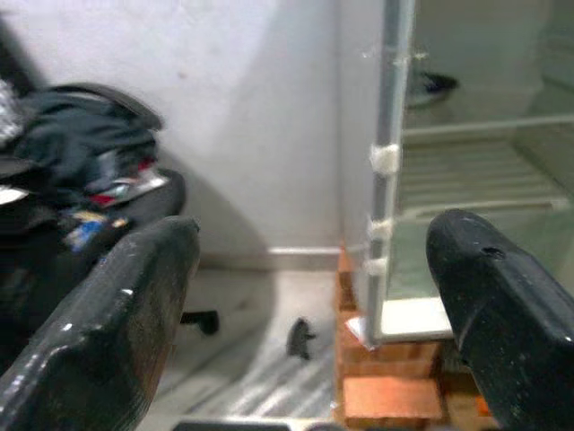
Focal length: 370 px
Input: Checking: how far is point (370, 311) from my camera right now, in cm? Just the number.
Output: 69.1
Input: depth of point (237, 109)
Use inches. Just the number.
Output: 36.9
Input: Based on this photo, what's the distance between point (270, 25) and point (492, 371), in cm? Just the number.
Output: 89.3
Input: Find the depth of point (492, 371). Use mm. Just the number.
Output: 71
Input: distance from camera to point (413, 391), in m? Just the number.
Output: 0.804
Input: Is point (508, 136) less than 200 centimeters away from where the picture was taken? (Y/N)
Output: Y.
